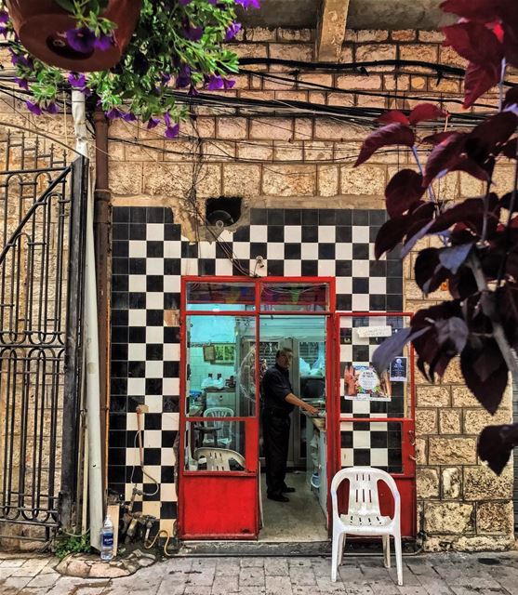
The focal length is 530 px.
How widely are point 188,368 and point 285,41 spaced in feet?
10.8

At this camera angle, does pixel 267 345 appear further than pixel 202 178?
Yes

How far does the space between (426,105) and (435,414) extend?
13.4ft

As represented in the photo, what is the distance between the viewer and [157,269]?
16.4 feet

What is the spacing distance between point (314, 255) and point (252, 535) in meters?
2.62

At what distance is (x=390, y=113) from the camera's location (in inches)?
56.6

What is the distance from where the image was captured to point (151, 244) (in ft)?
16.4

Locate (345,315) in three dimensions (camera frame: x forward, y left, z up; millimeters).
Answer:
(5016, -813, -170)

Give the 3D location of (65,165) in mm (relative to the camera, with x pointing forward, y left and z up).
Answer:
(4715, 1709, 1162)

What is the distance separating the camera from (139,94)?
2.32 m

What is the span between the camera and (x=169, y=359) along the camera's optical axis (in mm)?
4930

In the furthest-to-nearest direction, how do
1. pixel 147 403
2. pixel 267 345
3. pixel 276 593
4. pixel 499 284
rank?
pixel 267 345 → pixel 147 403 → pixel 276 593 → pixel 499 284

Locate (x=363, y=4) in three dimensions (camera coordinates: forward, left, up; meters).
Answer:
(4.86, -0.95, 2.67)

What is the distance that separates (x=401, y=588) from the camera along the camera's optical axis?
4.08m

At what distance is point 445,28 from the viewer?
1.15 meters

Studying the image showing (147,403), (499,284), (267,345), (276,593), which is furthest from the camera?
(267,345)

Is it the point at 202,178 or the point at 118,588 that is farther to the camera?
the point at 202,178

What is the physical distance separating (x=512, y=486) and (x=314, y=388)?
10.5 ft

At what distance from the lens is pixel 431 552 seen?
4.76m

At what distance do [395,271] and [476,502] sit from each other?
2.24m

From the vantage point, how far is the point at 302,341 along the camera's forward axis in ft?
25.5

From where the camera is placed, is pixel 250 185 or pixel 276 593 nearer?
pixel 276 593

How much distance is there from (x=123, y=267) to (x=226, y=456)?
200 centimetres
